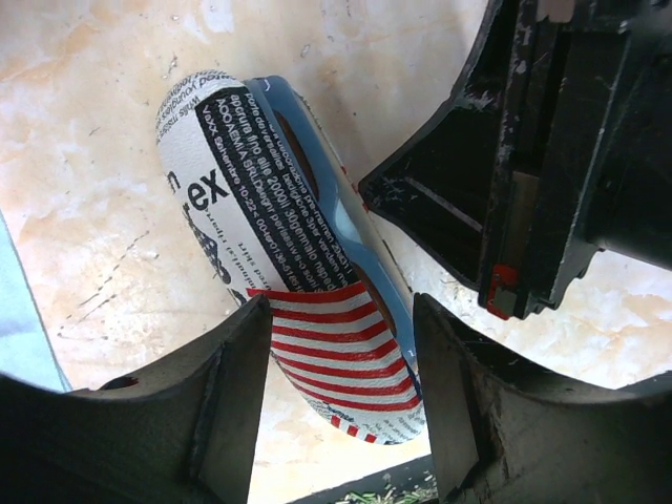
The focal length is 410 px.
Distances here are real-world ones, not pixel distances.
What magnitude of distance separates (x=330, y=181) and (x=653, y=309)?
203 millimetres

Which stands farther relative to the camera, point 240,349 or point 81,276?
point 81,276

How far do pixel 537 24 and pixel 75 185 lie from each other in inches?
7.67

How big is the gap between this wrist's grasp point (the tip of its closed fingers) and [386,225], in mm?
69

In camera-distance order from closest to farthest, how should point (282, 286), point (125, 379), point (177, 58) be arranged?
1. point (125, 379)
2. point (282, 286)
3. point (177, 58)

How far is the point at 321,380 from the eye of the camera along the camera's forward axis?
155 mm

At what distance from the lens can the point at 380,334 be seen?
0.146m

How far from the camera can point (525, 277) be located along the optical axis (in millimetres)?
114

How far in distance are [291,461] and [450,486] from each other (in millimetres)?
144

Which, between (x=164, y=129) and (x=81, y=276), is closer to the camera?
(x=164, y=129)

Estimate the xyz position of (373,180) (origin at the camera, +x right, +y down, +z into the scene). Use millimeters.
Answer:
(14, -32, 179)

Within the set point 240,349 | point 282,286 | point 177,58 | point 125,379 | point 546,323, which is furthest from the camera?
point 546,323

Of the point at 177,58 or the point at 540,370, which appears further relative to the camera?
the point at 177,58

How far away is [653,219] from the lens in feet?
0.309

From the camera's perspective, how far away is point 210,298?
7.97 inches

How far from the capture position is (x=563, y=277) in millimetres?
111

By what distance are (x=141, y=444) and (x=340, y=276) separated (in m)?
0.093

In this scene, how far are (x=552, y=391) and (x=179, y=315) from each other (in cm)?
17.8

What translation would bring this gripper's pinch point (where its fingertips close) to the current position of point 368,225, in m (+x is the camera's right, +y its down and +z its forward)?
(0.009, -0.030, 0.010)

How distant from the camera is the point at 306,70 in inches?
7.54

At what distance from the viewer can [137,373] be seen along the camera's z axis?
82mm

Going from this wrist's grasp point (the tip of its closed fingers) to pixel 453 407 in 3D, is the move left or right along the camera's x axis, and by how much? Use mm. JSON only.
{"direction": "right", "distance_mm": 25}

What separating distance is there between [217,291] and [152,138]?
0.256 ft

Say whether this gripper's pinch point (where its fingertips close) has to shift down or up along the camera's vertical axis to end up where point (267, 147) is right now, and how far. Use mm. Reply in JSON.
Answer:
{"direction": "up", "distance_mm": 54}

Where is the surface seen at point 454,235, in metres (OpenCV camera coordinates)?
(0.043, -0.006, 0.155)

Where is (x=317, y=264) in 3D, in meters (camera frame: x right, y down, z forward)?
(-0.008, 0.004, 0.141)

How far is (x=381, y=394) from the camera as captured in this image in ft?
0.494
